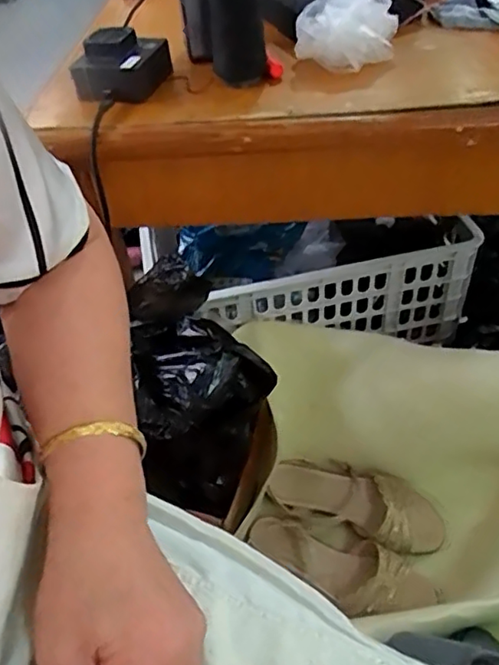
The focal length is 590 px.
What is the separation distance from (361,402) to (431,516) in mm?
175

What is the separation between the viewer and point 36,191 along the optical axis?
0.32 meters

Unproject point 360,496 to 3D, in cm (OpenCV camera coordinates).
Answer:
(15.3, 22.6, 82.1)

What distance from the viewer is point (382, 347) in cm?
83.8

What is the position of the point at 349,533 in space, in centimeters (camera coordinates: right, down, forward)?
(13.6, 27.1, 80.7)

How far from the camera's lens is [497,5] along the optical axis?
24.50 inches

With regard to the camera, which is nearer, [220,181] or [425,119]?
[425,119]

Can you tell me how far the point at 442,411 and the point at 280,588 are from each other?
50.0 cm

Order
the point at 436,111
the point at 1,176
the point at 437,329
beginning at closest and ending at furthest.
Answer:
the point at 1,176
the point at 436,111
the point at 437,329

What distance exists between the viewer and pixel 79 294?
1.174ft

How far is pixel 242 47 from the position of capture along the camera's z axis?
53.0 cm

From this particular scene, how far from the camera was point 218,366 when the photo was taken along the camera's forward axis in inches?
23.42

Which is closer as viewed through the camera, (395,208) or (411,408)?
(395,208)

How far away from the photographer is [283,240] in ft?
2.83

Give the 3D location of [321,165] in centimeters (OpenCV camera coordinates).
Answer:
(6.6, -15.4, 53.3)

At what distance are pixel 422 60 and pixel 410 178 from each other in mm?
147

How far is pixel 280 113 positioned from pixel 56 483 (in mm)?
350

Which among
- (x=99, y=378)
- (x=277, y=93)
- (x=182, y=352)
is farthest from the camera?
(x=182, y=352)

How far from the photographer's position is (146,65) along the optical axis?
53.6 centimetres

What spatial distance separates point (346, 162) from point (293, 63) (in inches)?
5.00

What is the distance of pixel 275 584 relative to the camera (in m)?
0.38

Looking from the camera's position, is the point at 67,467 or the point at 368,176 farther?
the point at 368,176

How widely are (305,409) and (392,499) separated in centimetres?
17.1
